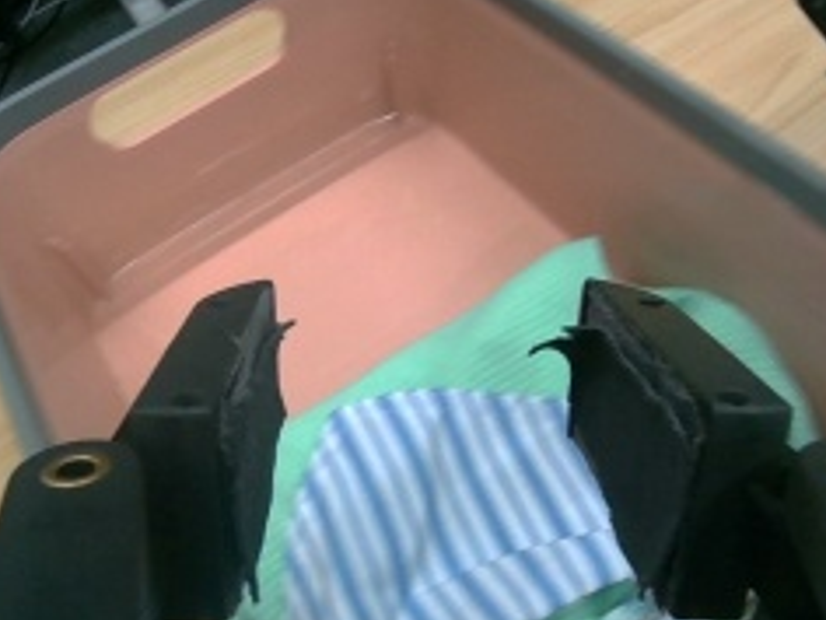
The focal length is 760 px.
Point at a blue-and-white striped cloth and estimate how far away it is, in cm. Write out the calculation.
Pixel: (449, 541)
Edges: (289, 572), (586, 595)
Size in the image = sqrt((586 - 289)^2 + (595 - 572)^2) = 298 px
True size ≈ 8.0 cm
Depth = focal length * true size / size in the image = 760 * 8.0 / 298 = 20.4 cm
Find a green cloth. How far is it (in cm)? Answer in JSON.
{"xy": [474, 359], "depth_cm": 24.0}
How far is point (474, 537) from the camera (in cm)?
21.7
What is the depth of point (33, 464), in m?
0.073
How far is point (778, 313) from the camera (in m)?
0.211
